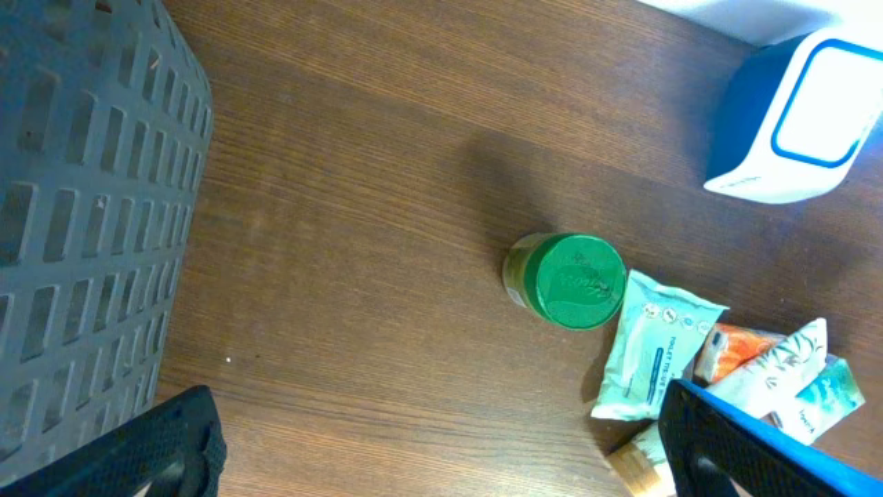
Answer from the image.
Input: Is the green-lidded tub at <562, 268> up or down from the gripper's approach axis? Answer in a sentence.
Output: In gripper coordinates, the vertical direction toward the green-lidded tub at <562, 268> is down.
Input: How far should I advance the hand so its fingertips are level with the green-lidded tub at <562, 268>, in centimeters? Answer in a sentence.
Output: The green-lidded tub at <562, 268> lies ahead of the gripper tips, along the gripper axis, by 19.1 centimeters.
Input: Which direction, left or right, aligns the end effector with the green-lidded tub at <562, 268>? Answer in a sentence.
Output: To line up with the green-lidded tub at <562, 268>, the gripper must shift right.
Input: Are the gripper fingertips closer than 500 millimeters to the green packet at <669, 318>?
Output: Yes.
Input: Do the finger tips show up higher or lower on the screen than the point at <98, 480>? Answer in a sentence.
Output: The finger tips are higher in the shot.
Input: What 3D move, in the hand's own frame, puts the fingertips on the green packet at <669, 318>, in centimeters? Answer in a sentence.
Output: The hand-frame displacement from the fingertips to the green packet at <669, 318> is 19.1 centimeters to the right, 14.5 centimeters down and 24.1 centimeters forward.
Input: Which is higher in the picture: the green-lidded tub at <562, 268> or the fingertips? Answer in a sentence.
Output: The green-lidded tub at <562, 268> is higher in the picture.
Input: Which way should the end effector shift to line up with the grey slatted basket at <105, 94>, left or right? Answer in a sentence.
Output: Relative to the gripper, the grey slatted basket at <105, 94> is on the left.
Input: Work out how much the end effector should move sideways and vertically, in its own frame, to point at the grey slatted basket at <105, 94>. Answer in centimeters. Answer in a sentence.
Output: To center the grey slatted basket at <105, 94> on the tool axis, the gripper moves 13.4 centimeters to the left and 5.0 centimeters up.
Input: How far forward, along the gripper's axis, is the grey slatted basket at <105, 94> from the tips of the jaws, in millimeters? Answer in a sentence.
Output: Along where the gripper points, the separation between its tips and the grey slatted basket at <105, 94> is 115 millimeters.
